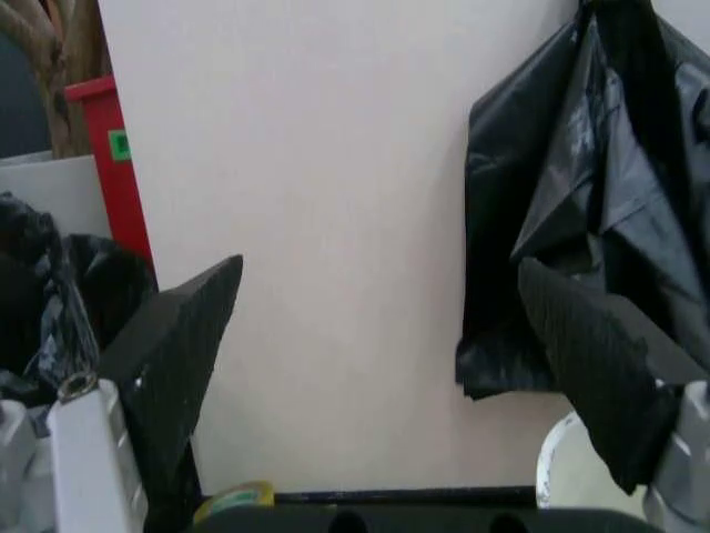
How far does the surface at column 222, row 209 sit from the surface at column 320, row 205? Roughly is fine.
About 5 in

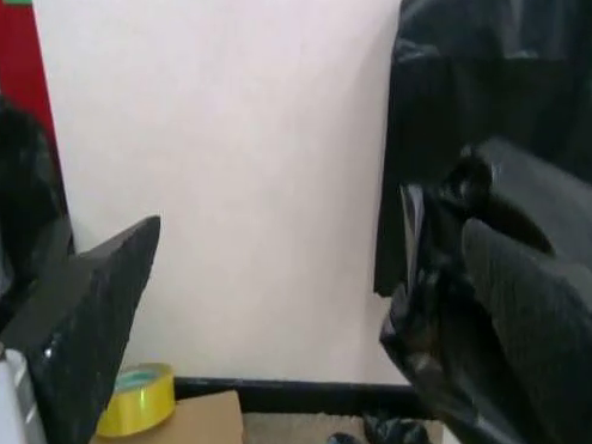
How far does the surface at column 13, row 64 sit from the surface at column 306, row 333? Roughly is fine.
About 23 in

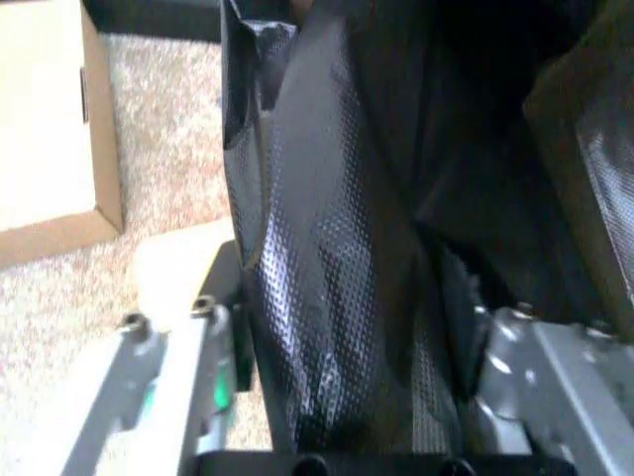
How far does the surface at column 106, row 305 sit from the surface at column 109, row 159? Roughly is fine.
About 4 in

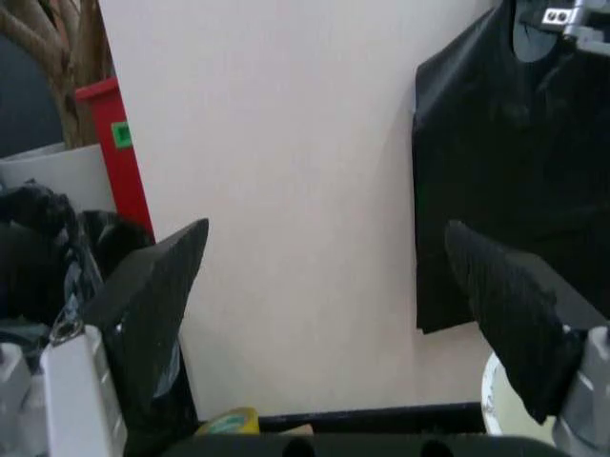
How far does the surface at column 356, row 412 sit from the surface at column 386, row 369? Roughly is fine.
About 4 in

